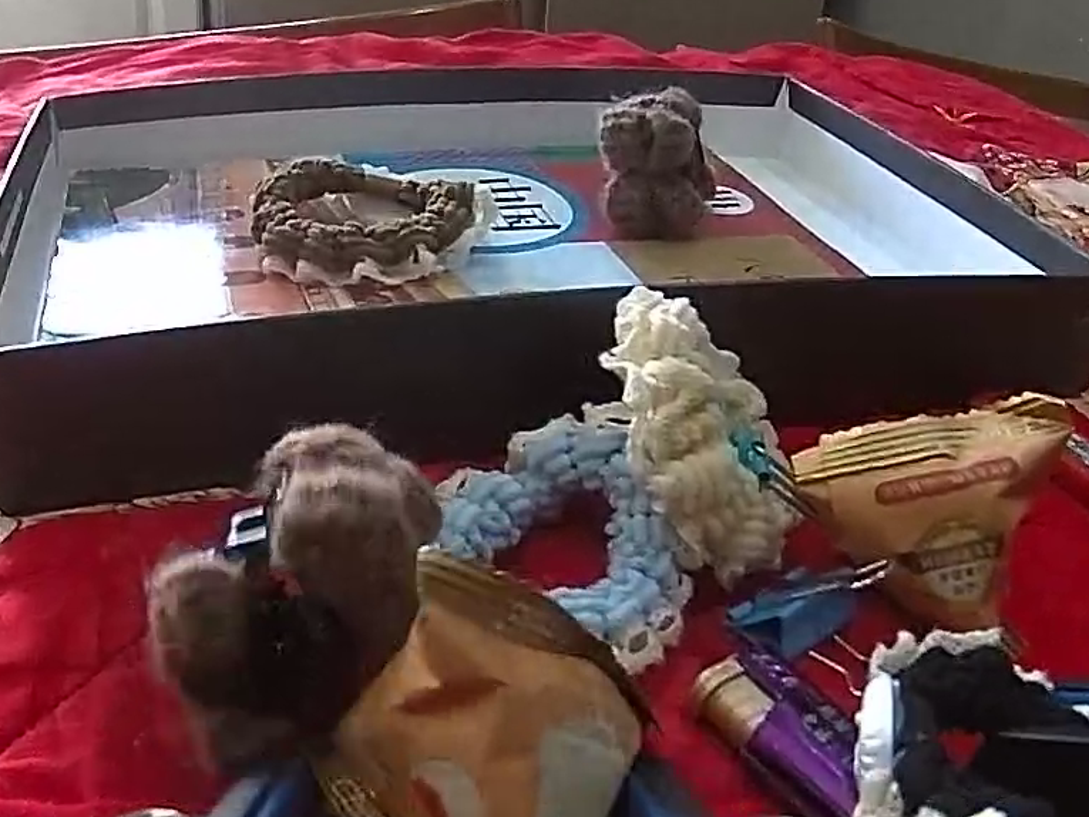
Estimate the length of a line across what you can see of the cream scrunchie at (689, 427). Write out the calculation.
Physical span ≈ 6.1 cm
Edge pixels: (654, 291), (740, 579)
Apparent span = √((740 − 654)² + (579 − 291)²) = 301 px
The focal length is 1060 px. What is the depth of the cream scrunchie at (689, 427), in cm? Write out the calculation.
Distance from the camera = focal length × physical span / apparent span = 1060 × 6.1 / 301 = 21.5 cm
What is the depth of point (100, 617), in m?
0.197
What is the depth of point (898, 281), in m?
0.247
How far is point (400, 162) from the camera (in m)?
0.390
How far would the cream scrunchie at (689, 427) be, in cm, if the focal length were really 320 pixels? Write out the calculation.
Distance from the camera = focal length × physical span / apparent span = 320 × 6.1 / 301 = 6.5 cm
